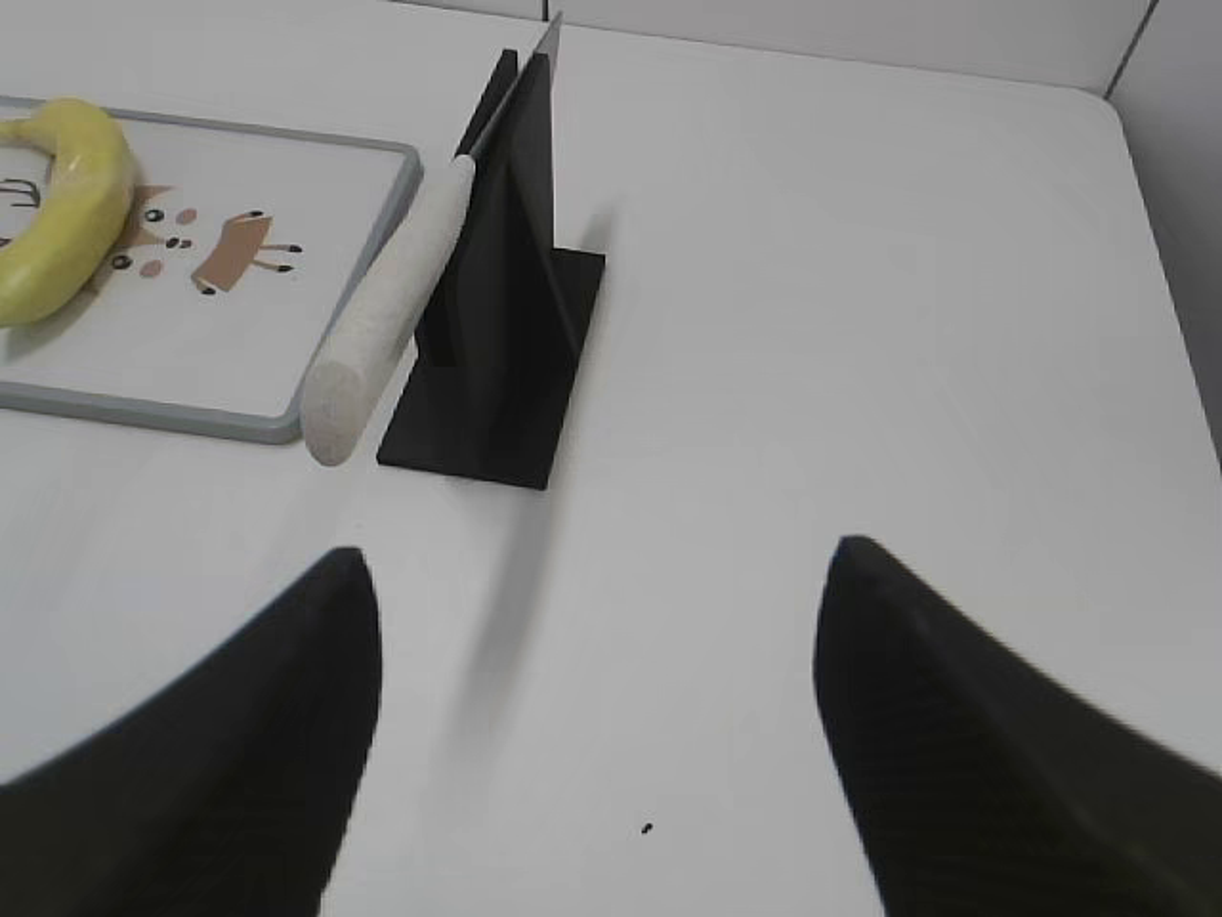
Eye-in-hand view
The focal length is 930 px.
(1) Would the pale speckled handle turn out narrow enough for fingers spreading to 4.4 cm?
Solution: Yes
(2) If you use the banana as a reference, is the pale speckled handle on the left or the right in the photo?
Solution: right
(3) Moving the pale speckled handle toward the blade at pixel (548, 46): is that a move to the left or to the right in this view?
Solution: right
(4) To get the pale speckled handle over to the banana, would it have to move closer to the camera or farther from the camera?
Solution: farther
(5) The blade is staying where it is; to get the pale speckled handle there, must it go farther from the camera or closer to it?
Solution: farther
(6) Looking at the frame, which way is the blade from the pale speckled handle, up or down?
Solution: up
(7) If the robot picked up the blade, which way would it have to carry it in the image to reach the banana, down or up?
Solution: down
